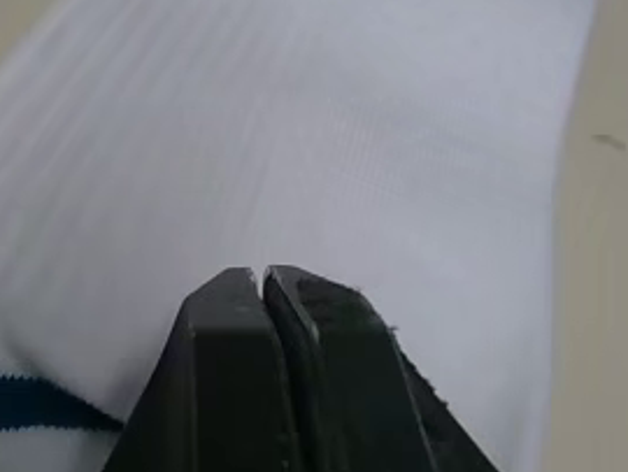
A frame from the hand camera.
| the surface at (252, 212) / the white sock located at (294, 73) distance (millimetres) | 25 |
| the white sock located at (294, 73) z distance from camera (millimetres) | 127 |
| the surface at (215, 142) depth from viewpoint (millimetres) | 116 |
| the surface at (522, 119) to the surface at (215, 142) dist (millimetres) | 48 |
